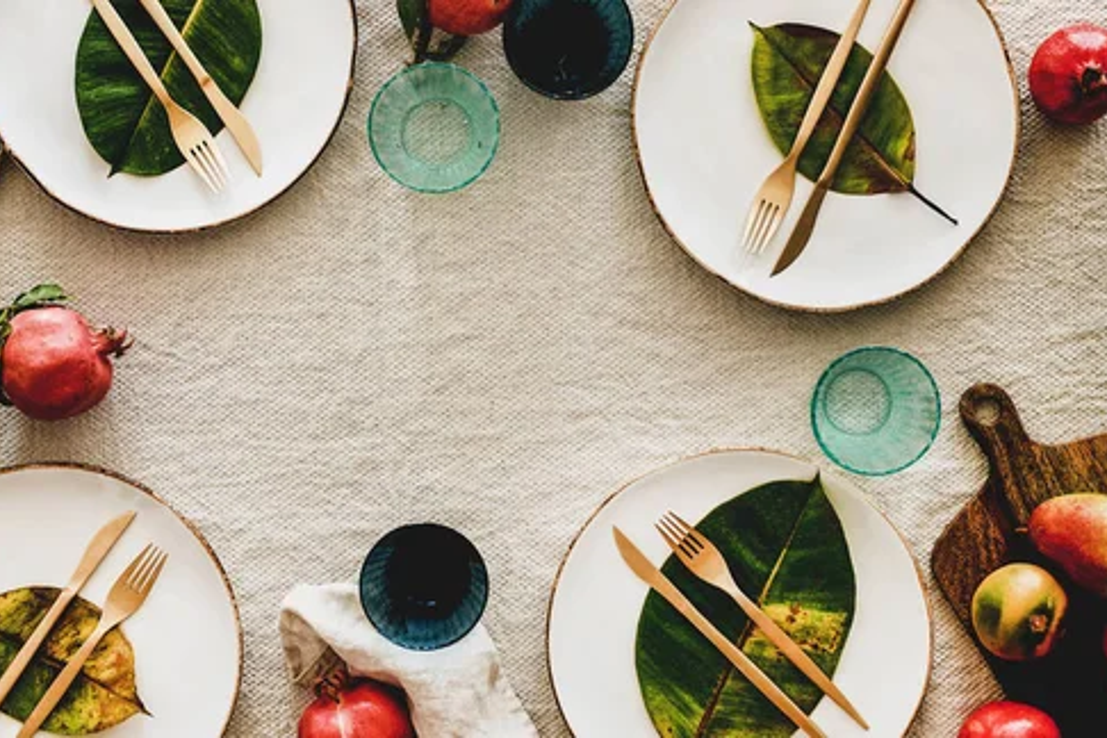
Q1. What is the distance between the camera and the gold fork at <725, 581>? I need it in metres. Just the number.
A1. 1.33

Q2. Using depth, how far is point <89, 187> from the teal drinking glass at <433, 128>? I need it in metres. Just the number.
A2. 0.24

Q3. Let me know the depth of point <930, 315>. I need it in metres. Just the number.
A3. 1.36

